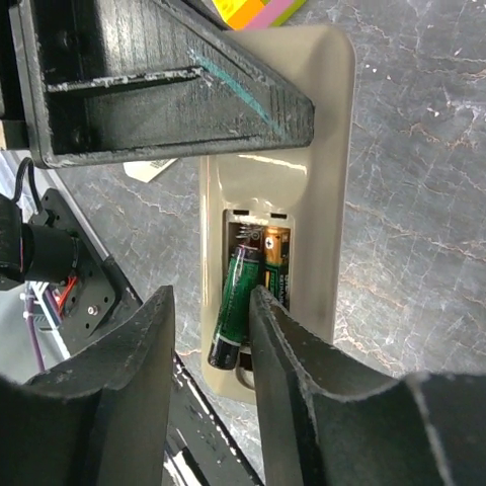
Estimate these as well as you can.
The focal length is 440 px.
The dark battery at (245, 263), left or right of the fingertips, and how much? 0.011m to the right
